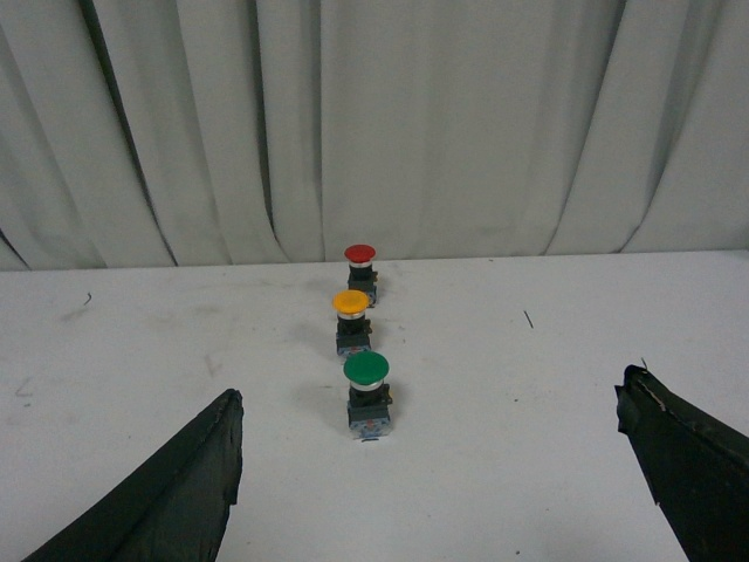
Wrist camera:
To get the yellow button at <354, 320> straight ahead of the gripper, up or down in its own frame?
down

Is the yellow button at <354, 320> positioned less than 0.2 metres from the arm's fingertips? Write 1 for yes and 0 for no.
0

